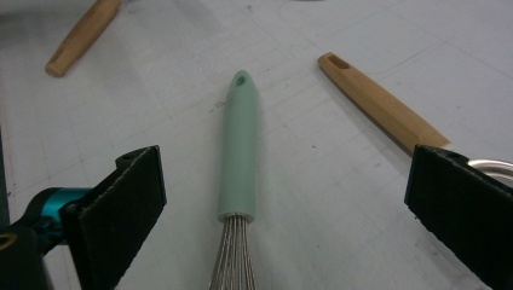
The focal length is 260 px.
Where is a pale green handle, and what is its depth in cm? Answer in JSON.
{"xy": [240, 141], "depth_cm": 18.0}
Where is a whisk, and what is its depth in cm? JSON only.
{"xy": [232, 276], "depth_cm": 14.2}
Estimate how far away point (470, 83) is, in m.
0.21
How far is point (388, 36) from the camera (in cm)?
24.8
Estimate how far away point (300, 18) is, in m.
0.27
